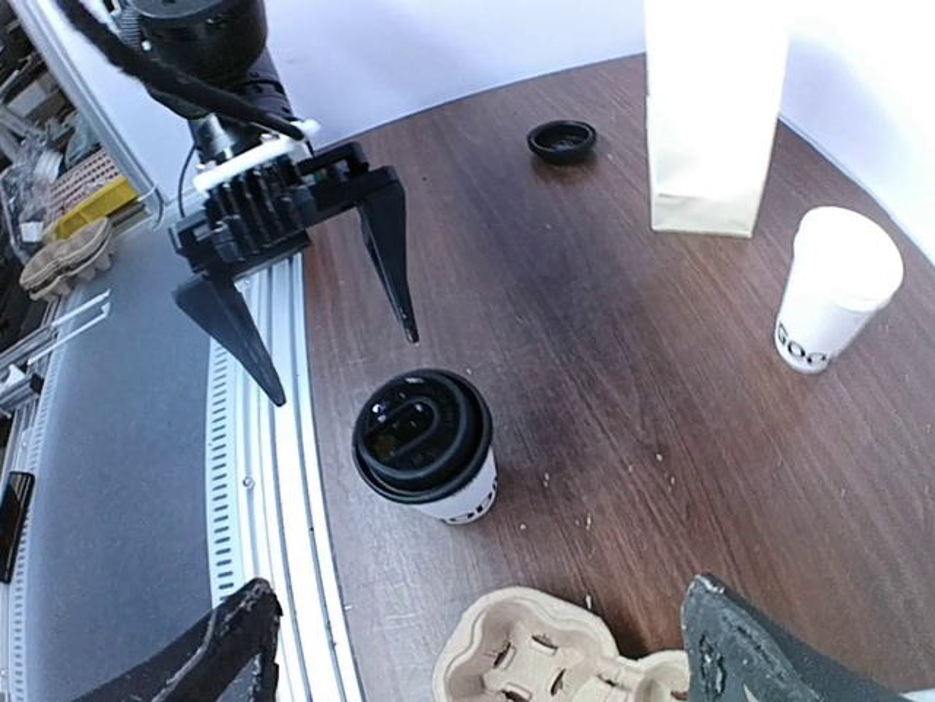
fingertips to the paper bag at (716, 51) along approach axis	32.6 cm
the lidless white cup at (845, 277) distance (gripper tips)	34.1 cm
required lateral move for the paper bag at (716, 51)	Right
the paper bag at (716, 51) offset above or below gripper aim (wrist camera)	Up: 17.8 cm
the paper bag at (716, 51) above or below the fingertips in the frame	Above
